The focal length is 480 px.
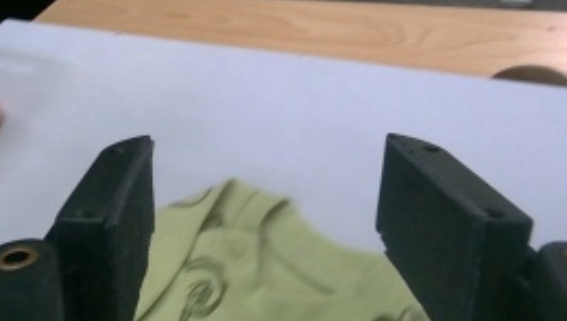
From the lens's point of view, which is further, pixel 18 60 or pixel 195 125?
pixel 18 60

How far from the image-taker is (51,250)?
0.065m

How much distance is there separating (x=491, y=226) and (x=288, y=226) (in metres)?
0.183

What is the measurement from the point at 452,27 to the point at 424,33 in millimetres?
21

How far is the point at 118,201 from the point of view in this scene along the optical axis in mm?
73

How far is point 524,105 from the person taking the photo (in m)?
0.284

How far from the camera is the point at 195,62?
38.3cm

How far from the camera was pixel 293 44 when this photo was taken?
0.404 meters

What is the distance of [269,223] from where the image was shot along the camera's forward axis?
25.5 centimetres

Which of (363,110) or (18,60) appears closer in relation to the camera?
(363,110)

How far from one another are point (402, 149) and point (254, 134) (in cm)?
22.2

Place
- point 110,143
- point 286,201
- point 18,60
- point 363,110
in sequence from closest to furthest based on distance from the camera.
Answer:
point 286,201
point 363,110
point 110,143
point 18,60

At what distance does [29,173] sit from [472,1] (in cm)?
136.6

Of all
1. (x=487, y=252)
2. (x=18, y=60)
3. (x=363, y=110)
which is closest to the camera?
(x=487, y=252)

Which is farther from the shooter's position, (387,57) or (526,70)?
(387,57)

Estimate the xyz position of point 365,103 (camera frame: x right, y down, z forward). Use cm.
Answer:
(5.1, -3.6, 31.1)

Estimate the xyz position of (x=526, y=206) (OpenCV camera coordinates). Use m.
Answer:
(0.116, 0.022, 0.244)

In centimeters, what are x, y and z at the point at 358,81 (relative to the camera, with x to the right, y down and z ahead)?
(4.9, -5.3, 32.5)

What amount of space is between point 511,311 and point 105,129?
327 mm

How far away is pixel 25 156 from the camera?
35.1 centimetres

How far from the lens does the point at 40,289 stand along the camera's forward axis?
0.057 m

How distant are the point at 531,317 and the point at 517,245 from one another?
0.010 m

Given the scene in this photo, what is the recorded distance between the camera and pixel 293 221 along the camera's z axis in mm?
256
